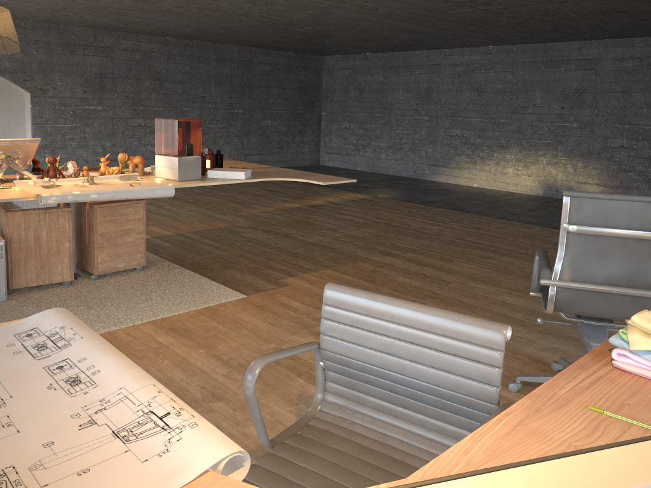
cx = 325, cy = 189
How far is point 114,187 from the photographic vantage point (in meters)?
3.76

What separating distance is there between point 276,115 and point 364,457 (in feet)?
38.0

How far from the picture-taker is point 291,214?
6.89 m

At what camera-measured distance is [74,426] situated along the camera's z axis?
1.01m

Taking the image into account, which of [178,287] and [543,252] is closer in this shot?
[543,252]

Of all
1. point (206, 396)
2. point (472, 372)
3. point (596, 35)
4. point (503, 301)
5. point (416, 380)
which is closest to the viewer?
point (472, 372)

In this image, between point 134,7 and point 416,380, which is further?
point 134,7

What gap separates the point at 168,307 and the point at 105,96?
7.33 meters

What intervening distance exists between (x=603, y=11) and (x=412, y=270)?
4.09m

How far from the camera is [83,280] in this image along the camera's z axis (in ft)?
13.4

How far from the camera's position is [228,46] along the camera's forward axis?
11529mm

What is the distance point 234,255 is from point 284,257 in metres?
0.44

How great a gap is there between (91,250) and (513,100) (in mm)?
8019

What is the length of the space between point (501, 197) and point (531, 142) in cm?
125

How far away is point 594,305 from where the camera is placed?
2.31 metres

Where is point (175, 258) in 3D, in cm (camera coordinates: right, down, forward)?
(-128, 59, 478)

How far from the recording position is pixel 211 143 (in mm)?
11545

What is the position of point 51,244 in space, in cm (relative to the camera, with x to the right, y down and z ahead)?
(-187, 38, 384)

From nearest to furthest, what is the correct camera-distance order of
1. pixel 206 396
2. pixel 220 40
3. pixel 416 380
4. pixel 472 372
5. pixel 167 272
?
pixel 472 372
pixel 416 380
pixel 206 396
pixel 167 272
pixel 220 40

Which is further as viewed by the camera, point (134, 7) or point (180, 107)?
point (180, 107)

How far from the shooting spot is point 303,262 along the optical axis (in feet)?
15.7

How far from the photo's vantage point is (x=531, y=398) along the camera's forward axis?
1.16 m

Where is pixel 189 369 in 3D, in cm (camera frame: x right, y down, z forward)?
(-68, 90, 280)
